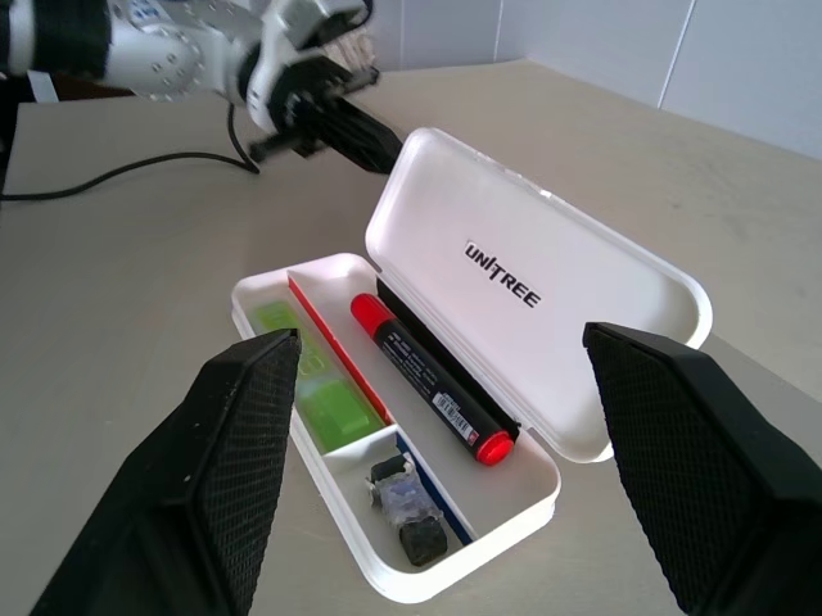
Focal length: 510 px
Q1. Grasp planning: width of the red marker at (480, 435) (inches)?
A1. 0.7in.

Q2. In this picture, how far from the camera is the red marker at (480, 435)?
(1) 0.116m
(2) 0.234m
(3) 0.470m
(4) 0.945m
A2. 2

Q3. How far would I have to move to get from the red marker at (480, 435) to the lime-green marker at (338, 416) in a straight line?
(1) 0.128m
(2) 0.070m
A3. 2

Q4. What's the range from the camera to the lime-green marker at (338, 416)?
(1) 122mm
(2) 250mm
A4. 2

